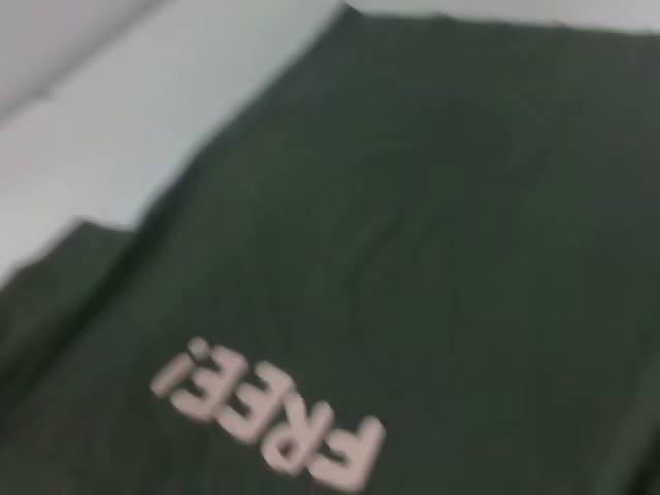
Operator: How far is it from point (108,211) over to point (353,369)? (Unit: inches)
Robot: I'd say 13.3 in.
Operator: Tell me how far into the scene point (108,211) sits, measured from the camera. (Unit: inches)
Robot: The camera is 25.0 in from point (108,211).
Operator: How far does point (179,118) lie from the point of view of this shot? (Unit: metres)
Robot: I'd say 0.730 m.
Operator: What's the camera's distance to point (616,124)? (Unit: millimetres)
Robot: The depth is 540 mm.
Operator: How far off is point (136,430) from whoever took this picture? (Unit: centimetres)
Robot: The camera is 44.0 cm from point (136,430).
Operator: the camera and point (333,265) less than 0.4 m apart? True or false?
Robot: False.
